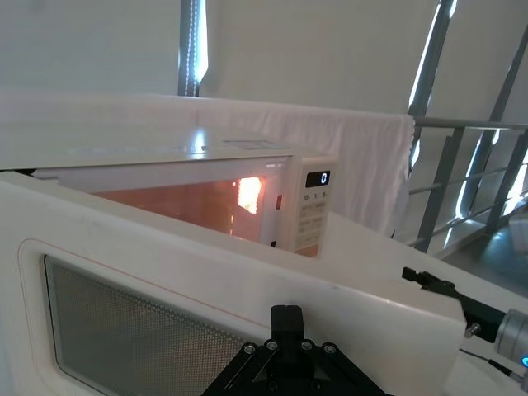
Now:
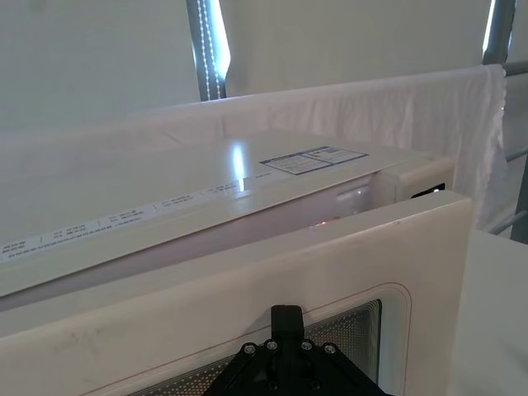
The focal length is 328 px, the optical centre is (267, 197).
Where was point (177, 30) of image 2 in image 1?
[169, 36]
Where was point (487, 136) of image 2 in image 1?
[396, 169]
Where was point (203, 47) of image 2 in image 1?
[188, 54]
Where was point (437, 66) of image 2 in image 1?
[372, 108]
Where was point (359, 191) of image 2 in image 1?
[279, 165]
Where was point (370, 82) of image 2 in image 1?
[311, 108]
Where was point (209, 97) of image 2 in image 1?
[186, 94]
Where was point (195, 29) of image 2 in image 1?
[184, 39]
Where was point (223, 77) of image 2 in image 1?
[199, 81]
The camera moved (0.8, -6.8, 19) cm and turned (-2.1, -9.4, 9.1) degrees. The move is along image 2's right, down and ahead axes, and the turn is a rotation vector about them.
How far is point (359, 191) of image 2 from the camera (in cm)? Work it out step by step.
In image 1: (279, 165)
Lens distortion: small
Without the rotation = (279, 165) rotated by (2.1, 9.4, -9.1) degrees = (327, 146)
Shift in y = 146 − 191 = -45 px
Pixels from centre = 146 − 197 = -51 px
Depth = (focal length × move down − pixels from centre × move ahead) / shift = (328 × (-6.8) − (-51) × 19) / (-45) = (-2230.4 − (-969)) / (-45) = -1261.4 / (-45) = 28.0 cm
